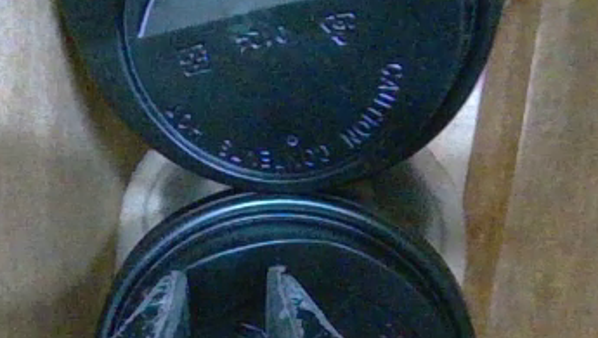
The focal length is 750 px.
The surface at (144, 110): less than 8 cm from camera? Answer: No
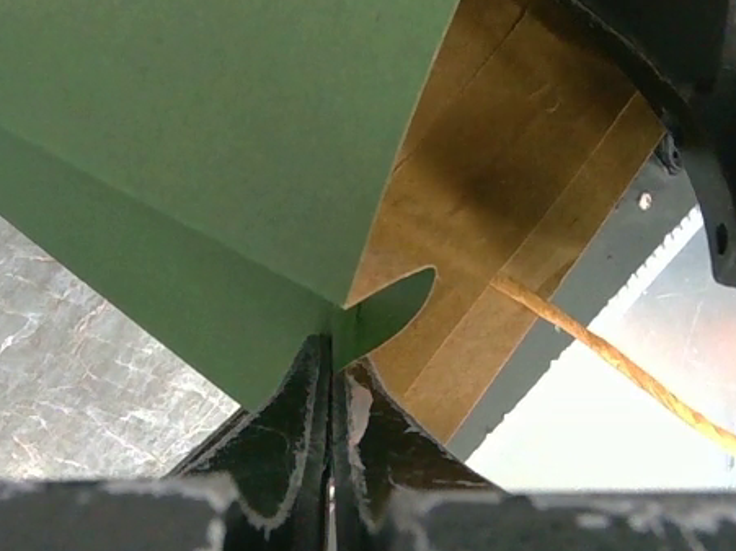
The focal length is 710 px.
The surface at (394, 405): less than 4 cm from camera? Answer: No
